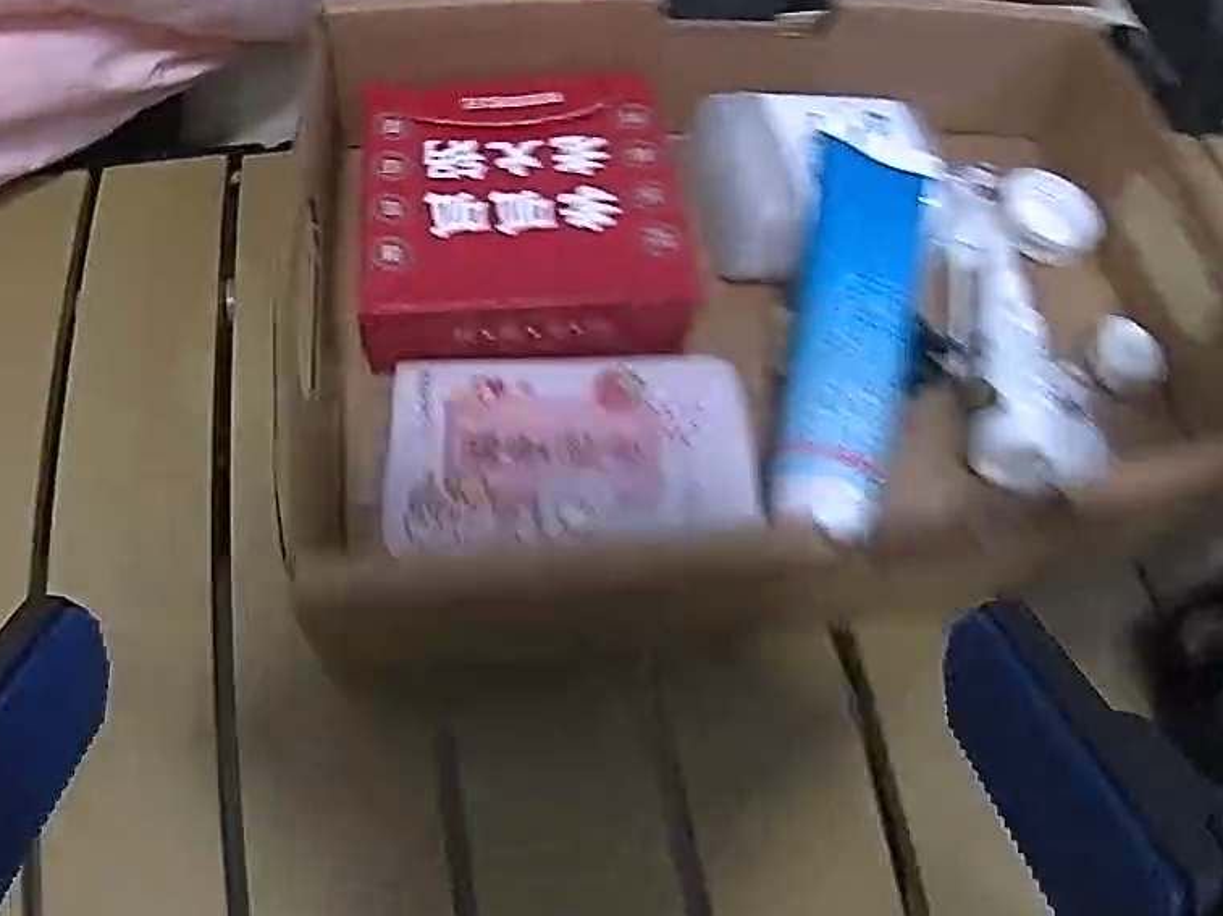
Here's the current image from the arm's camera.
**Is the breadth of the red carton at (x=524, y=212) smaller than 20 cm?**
Yes.

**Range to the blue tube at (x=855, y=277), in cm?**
About 27.9 cm.

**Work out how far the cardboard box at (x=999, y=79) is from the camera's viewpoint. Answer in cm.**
About 36.2 cm.

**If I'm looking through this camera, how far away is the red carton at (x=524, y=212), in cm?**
About 30.5 cm.

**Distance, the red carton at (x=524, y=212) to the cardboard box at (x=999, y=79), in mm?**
About 210 mm.

